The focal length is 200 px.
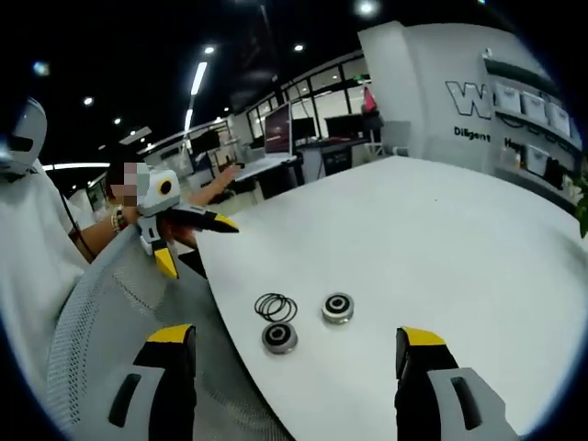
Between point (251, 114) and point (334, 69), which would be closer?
point (334, 69)

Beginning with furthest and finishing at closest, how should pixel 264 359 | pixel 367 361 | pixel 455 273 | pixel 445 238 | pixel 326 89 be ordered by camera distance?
pixel 326 89 → pixel 445 238 → pixel 455 273 → pixel 264 359 → pixel 367 361

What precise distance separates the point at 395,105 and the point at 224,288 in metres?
2.554

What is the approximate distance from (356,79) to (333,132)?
119.1 centimetres

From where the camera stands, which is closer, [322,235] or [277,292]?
[277,292]

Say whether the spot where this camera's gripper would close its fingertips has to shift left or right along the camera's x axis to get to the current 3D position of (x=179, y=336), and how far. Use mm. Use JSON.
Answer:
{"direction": "left", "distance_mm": 66}

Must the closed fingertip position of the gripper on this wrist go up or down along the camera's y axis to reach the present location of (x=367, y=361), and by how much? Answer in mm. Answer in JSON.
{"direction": "down", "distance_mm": 78}

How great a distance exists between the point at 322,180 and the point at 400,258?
1.815 feet

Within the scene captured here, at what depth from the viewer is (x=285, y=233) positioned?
1.484 ft

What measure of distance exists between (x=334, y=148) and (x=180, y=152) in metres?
4.443

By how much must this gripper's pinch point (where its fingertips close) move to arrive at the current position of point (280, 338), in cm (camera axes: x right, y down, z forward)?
(-2.2, 5.9, 7.5)

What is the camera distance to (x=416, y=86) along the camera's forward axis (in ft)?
4.633

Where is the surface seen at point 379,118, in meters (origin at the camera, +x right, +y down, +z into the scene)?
(1.042, -1.442, 1.949)

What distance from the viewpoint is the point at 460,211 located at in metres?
0.373

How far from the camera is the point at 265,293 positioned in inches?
11.72

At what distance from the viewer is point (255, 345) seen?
0.216 meters

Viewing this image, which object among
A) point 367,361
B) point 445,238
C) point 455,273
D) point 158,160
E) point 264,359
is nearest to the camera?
point 367,361

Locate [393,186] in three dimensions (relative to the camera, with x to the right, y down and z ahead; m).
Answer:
(0.330, -0.159, 0.588)

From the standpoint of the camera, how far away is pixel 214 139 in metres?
3.149

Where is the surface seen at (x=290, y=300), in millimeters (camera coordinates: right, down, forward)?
(-8, 99, 274)

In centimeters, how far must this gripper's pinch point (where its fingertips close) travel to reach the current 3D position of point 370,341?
12.3

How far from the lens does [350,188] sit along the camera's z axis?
0.634 m

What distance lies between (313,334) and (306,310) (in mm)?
42

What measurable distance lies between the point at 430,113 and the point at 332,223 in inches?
86.57

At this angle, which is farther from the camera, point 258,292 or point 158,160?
point 158,160

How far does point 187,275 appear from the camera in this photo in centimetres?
33.6

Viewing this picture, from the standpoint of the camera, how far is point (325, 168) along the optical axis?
218.1 centimetres
